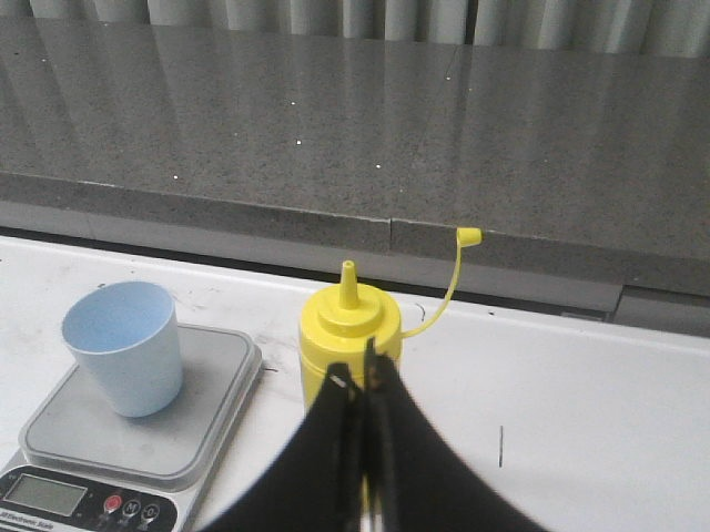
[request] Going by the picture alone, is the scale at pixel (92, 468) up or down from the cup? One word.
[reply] down
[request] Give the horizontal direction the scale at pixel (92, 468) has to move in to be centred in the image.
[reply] right
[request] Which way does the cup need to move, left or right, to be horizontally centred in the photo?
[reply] right
